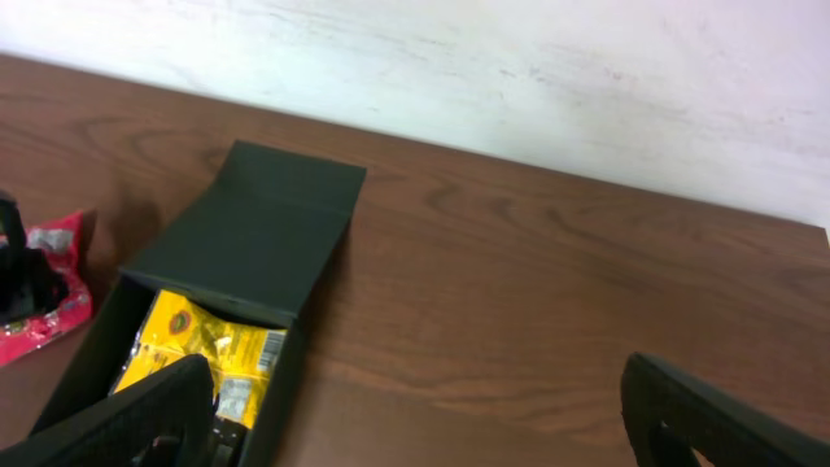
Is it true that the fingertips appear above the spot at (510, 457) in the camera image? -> Yes
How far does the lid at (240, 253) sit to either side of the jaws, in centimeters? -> Left: 20.0 cm
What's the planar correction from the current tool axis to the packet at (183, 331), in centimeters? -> Left: 24.5 cm and down: 21.2 cm
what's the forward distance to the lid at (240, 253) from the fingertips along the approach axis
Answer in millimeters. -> 358 mm
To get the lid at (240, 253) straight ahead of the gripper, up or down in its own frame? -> Down
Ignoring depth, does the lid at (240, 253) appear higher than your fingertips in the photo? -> Yes
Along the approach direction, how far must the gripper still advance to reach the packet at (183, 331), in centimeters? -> 28.9 cm
